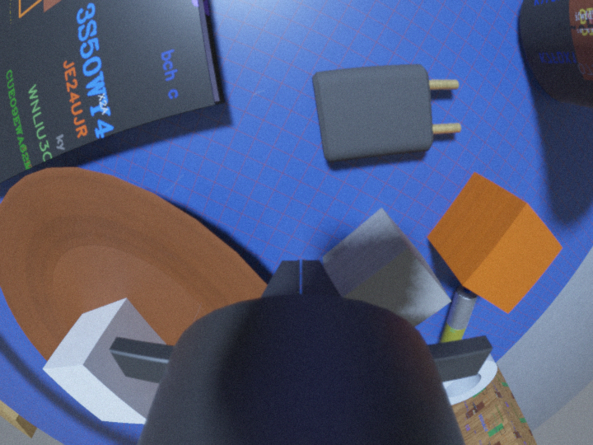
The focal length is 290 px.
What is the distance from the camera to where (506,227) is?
0.091 m

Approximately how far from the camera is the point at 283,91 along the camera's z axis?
11.1 centimetres

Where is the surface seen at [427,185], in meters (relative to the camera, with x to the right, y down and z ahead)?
(0.062, -0.018, 0.127)

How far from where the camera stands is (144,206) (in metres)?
0.111

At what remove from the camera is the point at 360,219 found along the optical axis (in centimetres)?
13.5

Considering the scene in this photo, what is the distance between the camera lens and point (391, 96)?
9.8 centimetres

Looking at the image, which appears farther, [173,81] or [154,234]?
[154,234]

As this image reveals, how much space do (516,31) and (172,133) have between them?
17.4 centimetres

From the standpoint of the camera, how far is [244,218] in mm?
135

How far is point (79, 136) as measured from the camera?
101 millimetres

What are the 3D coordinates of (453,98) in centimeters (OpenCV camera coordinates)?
(7.0, -5.6, 10.9)

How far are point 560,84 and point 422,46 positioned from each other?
70 millimetres

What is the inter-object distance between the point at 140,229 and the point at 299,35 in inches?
4.38

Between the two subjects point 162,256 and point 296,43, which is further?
point 162,256

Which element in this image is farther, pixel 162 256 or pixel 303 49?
pixel 162 256

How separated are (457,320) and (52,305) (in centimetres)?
28.5

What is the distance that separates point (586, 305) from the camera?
1257mm
